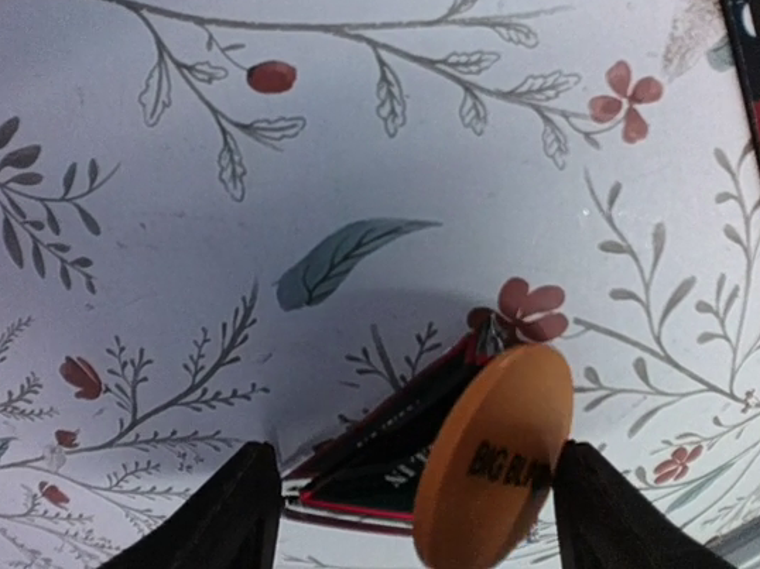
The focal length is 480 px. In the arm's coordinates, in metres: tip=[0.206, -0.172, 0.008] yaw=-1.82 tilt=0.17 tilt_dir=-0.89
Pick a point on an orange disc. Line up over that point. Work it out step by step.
Orange disc: pixel (496, 449)
Spot straight below the gripper: (417, 467)
Error right in the picture ≈ 0.012 m
Error up in the picture ≈ 0.019 m
Picture right, in the arm's axes = (cos(yaw), sin(yaw)) = (cos(-1.82), sin(-1.82)) = (-0.247, -0.969)
Picture up, in the arm's axes = (-sin(yaw), cos(yaw)) = (0.969, -0.247)
Move = error right × picture right + error up × picture up = 0.012 × (-0.247, -0.969) + 0.019 × (0.969, -0.247) = (0.015, -0.016) m
New position = tip + move = (0.206, -0.172) + (0.015, -0.016) = (0.221, -0.188) m
Distance to move = √(0.015² + (-0.016)²) = 0.022 m
Already lined up (within 0.02 m)? 0.022 ≥ 0.02, so no
